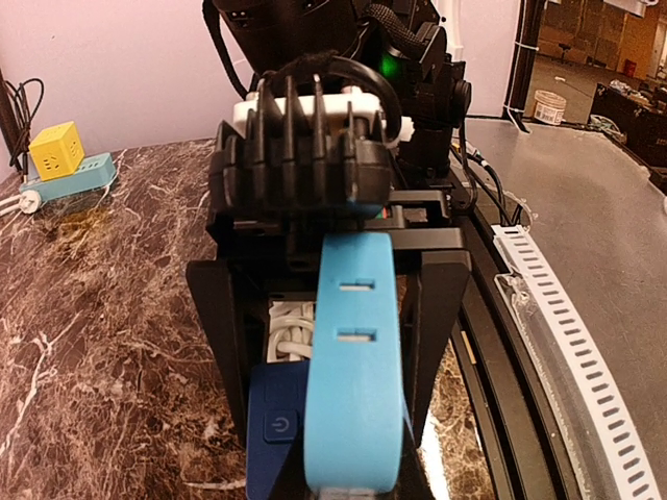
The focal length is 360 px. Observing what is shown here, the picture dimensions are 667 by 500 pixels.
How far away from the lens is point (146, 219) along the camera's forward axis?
37.0cm

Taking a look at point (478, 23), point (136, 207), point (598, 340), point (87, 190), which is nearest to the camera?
point (598, 340)

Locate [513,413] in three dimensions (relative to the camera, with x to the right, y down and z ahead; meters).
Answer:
(0.125, 0.107, 0.198)

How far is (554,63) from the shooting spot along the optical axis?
4511 millimetres

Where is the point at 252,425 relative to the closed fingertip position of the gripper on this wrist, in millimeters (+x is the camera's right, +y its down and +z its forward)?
(-28, 9, 24)

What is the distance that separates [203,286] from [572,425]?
0.800 ft

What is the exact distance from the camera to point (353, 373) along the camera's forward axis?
61 mm

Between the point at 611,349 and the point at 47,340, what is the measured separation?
1.581 ft

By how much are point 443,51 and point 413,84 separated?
0.152 ft

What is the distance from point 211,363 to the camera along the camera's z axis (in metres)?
0.236

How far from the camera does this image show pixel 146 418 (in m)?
0.201

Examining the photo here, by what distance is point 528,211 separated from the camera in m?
0.367

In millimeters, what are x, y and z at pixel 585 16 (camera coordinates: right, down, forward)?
(3939, -3560, 3571)

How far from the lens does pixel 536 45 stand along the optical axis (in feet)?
1.598

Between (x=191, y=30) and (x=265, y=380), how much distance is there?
1.905 ft

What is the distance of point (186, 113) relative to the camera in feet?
1.896

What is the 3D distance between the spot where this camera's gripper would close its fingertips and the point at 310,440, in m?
0.045

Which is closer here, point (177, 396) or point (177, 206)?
point (177, 396)

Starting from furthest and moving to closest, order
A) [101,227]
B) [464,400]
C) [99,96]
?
[99,96] > [101,227] > [464,400]

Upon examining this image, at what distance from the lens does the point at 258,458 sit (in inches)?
4.22

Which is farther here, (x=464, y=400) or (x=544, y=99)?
(x=544, y=99)

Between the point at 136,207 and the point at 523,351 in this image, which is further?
the point at 136,207

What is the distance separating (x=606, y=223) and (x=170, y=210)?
0.529 metres

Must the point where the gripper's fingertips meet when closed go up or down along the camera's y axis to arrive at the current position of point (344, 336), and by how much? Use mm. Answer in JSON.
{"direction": "up", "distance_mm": 38}

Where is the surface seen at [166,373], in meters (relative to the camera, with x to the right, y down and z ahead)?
(-0.113, 0.087, 0.228)

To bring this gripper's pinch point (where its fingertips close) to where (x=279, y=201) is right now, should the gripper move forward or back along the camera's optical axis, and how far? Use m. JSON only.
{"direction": "back", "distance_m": 0.023}

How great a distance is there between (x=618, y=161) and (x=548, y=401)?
1.825ft
